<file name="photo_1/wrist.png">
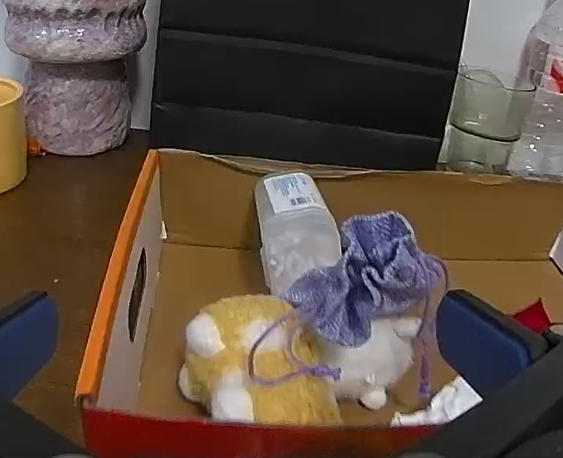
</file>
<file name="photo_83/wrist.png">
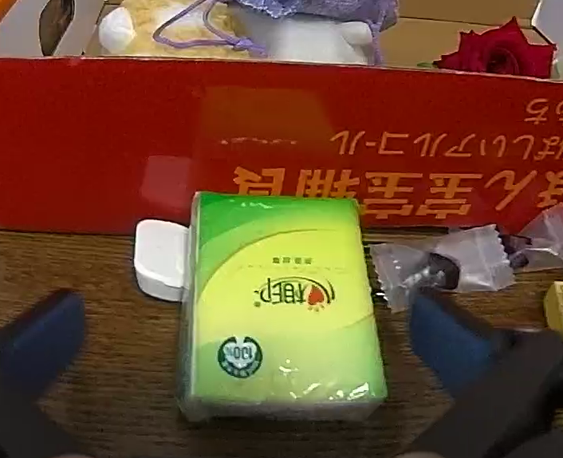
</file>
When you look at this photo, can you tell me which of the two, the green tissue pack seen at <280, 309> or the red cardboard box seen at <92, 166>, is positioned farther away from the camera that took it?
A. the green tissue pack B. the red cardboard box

B. the red cardboard box

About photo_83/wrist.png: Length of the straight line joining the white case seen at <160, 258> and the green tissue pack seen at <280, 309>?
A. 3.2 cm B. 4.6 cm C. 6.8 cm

B. 4.6 cm

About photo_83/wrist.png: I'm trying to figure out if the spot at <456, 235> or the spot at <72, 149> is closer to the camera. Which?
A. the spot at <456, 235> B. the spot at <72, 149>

B. the spot at <72, 149>

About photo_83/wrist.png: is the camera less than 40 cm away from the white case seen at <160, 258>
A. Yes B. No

A. Yes

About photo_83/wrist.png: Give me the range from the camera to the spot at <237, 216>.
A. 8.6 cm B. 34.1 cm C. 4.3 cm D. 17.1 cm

D. 17.1 cm

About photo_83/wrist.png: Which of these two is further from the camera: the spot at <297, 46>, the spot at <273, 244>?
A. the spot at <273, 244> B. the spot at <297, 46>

B. the spot at <297, 46>

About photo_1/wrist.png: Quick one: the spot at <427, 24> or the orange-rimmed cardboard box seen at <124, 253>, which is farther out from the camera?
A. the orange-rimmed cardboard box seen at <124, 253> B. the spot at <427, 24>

B. the spot at <427, 24>

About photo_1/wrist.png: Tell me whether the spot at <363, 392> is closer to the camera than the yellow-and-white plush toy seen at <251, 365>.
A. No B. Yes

A. No

